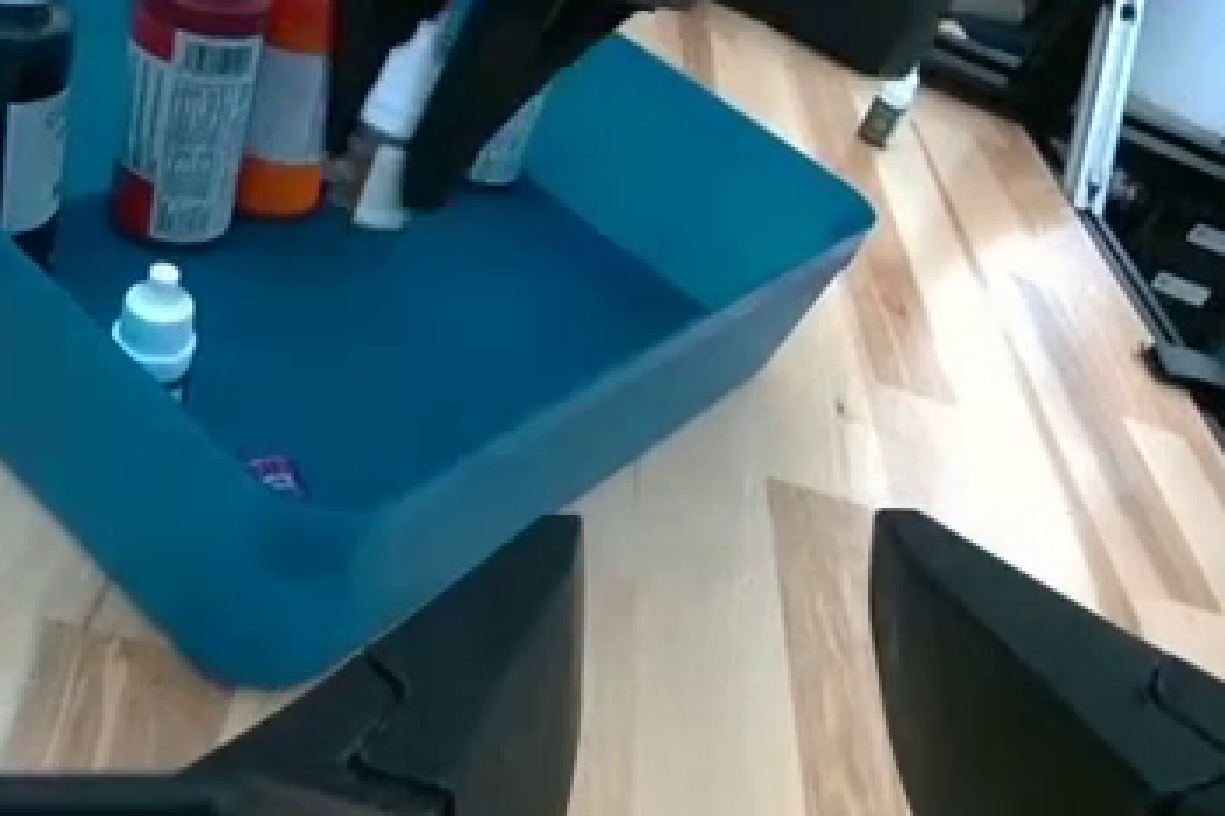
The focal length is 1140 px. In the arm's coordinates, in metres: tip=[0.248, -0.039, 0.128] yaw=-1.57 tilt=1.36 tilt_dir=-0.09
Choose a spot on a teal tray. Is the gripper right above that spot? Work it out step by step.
Teal tray: pixel (554, 415)
Going straight down, the gripper lands: below the picture
Gap right in the picture ~ -0.001 m
Gap up in the picture ~ 0.118 m
Picture right, in the arm's axes = (cos(yaw), sin(yaw)) = (cos(-1.57), sin(-1.57)) = (0.001, -1.000)
Picture up, in the arm's axes = (-sin(yaw), cos(yaw)) = (1.000, 0.001)
Move = gap right * picture right + gap up * picture up = -0.001 * (0.001, -1.000) + 0.118 * (1.000, 0.001) = (0.118, 0.001) m
Goal = tip + move = (0.248, -0.039) + (0.118, 0.001) = (0.366, -0.038) m
Distance to move = sqrt(0.118**2 + 0.001**2) = 0.118 m
Lined up (within 0.02 m)? 0.118 >= 0.02, so no
